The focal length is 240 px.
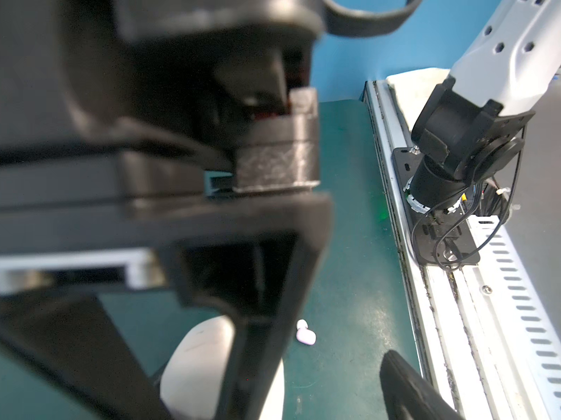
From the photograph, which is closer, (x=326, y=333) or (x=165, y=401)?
(x=165, y=401)

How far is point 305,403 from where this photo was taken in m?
0.226

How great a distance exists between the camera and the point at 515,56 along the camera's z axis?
19.1 cm

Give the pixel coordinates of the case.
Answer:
(200, 363)

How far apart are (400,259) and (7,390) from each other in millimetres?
502

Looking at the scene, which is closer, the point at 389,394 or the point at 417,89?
the point at 389,394

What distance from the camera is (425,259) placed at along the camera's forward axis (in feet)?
0.976

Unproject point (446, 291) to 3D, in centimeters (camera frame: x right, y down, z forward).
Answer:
(20.1, 9.2, 28.1)

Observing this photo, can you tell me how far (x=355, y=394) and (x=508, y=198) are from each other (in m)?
0.339

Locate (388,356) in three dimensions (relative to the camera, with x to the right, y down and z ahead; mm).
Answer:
(39, 50, 82)

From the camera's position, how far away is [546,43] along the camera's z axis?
7.13 inches

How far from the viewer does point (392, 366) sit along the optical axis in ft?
0.253

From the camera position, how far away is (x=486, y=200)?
0.343 m

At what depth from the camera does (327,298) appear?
0.287 m

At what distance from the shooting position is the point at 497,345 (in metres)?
0.245

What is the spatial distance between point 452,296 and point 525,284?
3.45 inches

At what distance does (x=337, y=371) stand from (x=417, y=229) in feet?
0.659

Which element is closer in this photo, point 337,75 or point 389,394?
point 389,394
